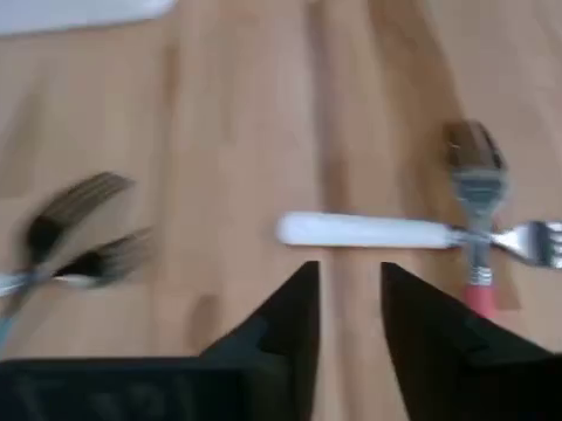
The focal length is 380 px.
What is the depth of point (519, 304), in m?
0.176
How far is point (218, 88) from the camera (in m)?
0.249
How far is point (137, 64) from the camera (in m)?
0.266
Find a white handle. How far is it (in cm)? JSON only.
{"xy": [364, 229], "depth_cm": 19.1}
